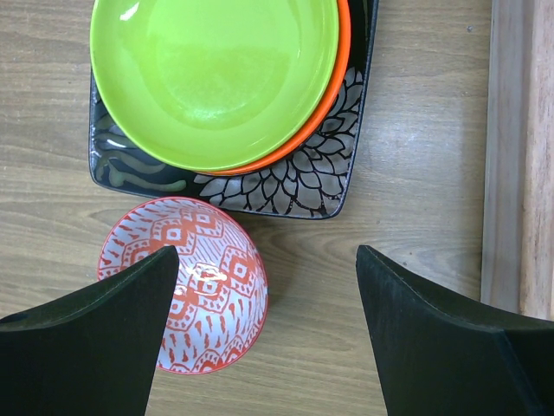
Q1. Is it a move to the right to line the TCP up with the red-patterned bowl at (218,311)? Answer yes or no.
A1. no

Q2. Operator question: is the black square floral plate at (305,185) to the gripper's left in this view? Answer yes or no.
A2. no

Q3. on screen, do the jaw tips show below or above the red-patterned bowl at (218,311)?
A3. above

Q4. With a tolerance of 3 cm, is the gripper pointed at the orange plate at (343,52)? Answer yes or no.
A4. no

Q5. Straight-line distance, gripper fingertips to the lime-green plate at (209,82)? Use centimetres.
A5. 12.1 cm

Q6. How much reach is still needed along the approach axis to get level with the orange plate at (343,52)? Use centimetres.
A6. 10.2 cm

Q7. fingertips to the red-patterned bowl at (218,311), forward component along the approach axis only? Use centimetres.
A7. 2.7 cm

